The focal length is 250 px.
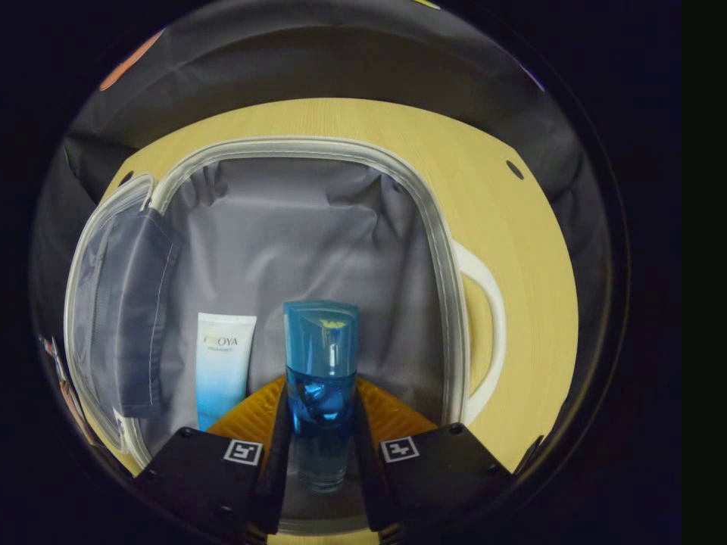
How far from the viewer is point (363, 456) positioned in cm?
6.8

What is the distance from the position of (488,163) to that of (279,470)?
0.496 m

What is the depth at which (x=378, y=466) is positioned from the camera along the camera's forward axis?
0.059m

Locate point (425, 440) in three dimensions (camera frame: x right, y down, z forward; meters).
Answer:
(0.027, 0.067, 0.069)

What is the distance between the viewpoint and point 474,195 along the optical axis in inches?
12.14

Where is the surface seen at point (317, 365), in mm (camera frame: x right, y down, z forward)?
(-20, 48, 105)

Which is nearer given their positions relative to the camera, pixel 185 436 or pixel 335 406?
pixel 185 436

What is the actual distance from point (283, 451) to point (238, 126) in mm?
446

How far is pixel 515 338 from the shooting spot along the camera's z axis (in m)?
0.239

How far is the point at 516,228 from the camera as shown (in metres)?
0.306

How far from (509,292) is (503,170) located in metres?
0.273

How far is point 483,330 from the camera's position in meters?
0.232

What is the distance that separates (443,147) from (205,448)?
45.9 cm

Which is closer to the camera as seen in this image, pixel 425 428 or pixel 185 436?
pixel 185 436

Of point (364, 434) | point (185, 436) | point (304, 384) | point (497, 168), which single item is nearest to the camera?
point (185, 436)

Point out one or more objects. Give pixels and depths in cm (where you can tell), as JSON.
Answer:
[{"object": "suitcase", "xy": [439, 250]}, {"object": "blue bottle", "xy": [320, 363], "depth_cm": 10.5}, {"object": "lid", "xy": [124, 318]}]

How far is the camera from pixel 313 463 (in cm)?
9.8

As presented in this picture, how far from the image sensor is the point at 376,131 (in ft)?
1.082
